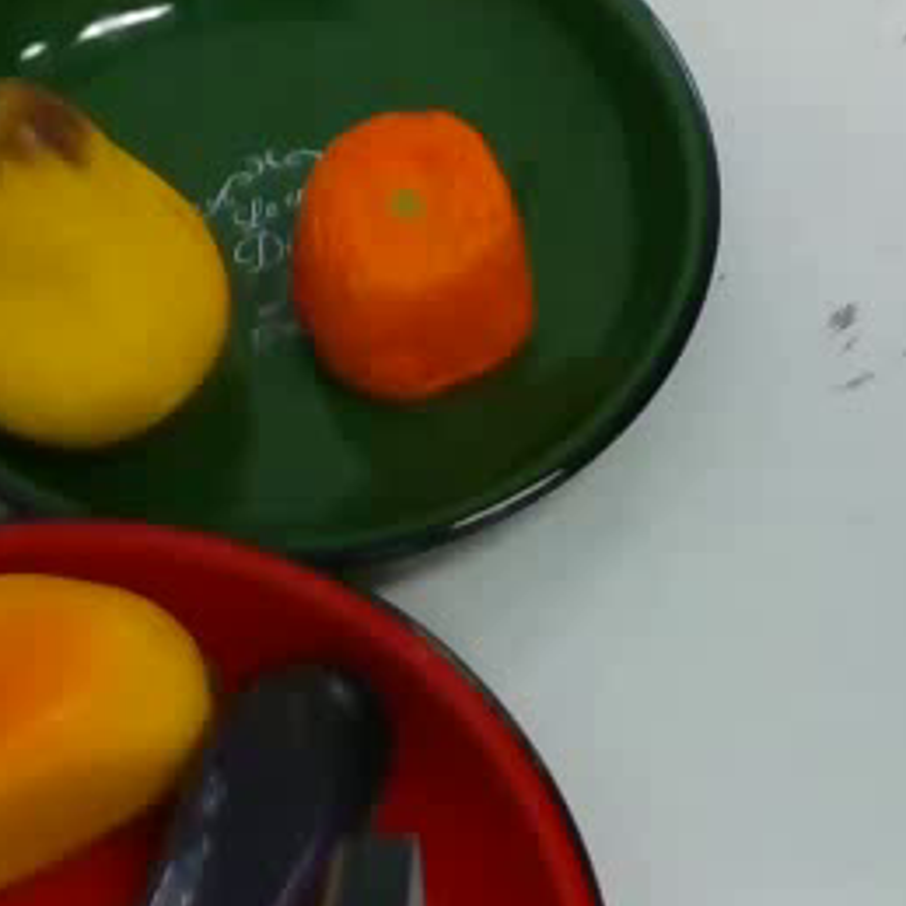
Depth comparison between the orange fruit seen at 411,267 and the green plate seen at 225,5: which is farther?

green plate

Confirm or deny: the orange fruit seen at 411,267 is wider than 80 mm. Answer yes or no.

No.

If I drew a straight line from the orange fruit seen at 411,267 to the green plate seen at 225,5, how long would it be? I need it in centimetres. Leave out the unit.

13.5

